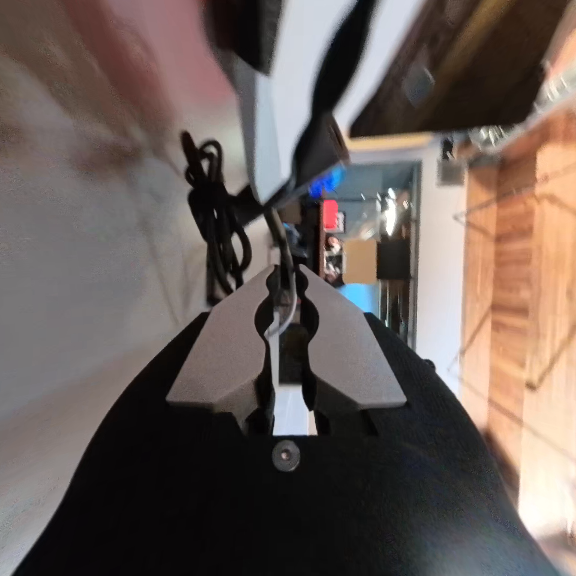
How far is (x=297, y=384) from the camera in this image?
161.46 inches

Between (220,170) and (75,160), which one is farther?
(220,170)

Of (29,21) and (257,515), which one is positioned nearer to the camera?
(257,515)

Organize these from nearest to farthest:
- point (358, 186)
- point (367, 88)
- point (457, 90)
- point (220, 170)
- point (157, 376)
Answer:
point (157, 376) < point (367, 88) < point (220, 170) < point (457, 90) < point (358, 186)

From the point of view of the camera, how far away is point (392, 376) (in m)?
0.071

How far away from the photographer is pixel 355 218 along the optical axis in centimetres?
396.1

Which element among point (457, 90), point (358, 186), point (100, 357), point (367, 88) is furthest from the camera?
point (358, 186)

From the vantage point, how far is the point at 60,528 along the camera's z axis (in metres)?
0.044

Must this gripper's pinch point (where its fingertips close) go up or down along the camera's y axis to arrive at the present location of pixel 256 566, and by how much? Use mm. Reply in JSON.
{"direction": "down", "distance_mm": 57}

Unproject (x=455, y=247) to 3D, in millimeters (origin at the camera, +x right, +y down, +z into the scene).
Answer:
(2568, -614, 3704)

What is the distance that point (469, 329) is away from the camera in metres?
3.666

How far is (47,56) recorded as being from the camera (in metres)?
0.097

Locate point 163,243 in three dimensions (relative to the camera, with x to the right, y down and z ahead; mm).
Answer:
(-90, -33, 176)

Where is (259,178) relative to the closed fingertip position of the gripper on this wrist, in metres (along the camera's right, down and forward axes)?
(-0.013, -0.036, -0.044)

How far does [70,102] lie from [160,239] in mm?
81

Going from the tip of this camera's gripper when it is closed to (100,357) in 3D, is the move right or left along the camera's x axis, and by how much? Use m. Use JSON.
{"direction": "left", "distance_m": 0.097}

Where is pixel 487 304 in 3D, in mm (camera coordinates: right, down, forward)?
(2976, 253, 3607)

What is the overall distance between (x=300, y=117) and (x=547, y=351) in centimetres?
360.6

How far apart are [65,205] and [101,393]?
94 millimetres

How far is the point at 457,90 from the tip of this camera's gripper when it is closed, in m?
0.621

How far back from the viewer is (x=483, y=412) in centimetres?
368.6

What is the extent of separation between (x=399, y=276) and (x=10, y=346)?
1.751 m

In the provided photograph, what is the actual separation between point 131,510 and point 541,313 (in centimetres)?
354.1

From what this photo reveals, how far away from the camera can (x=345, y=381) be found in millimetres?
69

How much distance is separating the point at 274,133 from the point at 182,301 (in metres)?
0.157

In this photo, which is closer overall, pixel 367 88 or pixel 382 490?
pixel 382 490

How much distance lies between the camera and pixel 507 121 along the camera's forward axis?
54.1 centimetres
